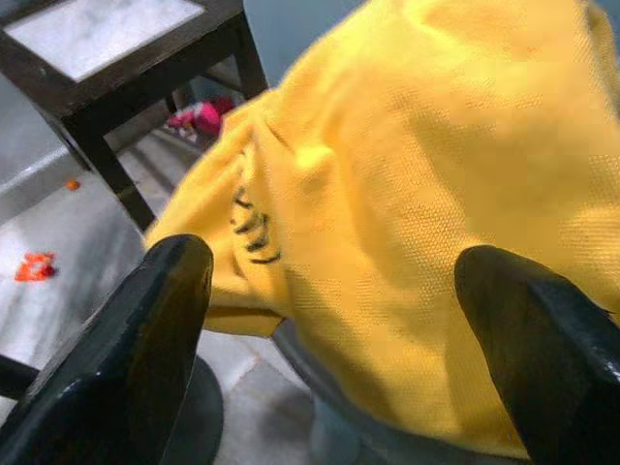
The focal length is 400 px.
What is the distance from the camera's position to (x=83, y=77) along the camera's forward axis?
60.9 cm

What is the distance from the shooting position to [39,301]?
34.96 inches

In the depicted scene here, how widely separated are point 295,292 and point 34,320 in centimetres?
97.0

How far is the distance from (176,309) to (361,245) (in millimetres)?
68

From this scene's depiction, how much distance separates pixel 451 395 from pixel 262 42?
36.3 centimetres

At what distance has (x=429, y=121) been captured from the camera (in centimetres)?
11.6

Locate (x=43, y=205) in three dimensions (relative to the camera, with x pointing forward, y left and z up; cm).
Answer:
(100.0, 68.7, 7.1)

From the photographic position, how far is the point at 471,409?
0.342 ft

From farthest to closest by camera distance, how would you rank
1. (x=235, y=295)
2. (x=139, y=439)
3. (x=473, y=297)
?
(x=235, y=295) > (x=473, y=297) > (x=139, y=439)

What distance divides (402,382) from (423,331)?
0.050 ft

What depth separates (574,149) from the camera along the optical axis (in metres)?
0.09

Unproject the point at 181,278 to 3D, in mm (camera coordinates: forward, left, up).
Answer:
(80, 27, -9)

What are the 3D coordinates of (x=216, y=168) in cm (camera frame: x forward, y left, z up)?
(18.6, 4.5, 3.1)

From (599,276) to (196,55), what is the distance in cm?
70.0

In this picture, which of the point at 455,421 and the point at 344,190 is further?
the point at 344,190

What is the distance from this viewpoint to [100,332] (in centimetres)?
6.2

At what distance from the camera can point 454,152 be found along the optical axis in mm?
113

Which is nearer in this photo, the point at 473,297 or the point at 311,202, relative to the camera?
the point at 473,297

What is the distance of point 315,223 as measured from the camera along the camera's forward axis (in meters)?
0.14

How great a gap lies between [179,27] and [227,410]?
2.291ft

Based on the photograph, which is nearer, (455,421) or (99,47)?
(455,421)

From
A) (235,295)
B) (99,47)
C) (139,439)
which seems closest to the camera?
(139,439)

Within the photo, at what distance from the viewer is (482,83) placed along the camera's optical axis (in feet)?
0.35
